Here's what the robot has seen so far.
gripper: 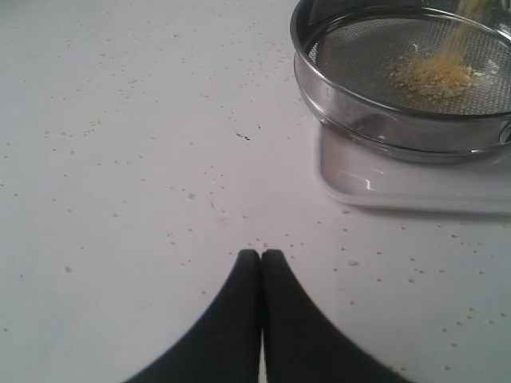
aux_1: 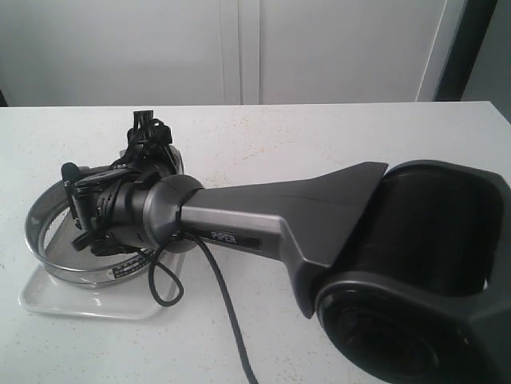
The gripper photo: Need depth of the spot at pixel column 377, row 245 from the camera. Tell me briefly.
About 24.8 centimetres.
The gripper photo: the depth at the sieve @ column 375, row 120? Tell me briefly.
Maybe 25.5 centimetres.
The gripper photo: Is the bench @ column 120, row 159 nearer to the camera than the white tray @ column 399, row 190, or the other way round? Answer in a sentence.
It looks like the white tray is nearer.
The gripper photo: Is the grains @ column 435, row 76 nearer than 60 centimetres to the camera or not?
Yes
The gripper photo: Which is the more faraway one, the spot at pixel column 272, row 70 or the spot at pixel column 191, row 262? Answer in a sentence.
The spot at pixel column 272, row 70 is deeper.
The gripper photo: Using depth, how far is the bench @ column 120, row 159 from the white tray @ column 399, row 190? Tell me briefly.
approx 21.2 centimetres
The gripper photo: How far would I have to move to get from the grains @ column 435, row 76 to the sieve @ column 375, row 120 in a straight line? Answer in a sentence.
That's roughly 8.5 centimetres.
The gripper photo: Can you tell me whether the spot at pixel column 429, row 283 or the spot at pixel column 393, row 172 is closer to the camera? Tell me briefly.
Looks like the spot at pixel column 429, row 283.
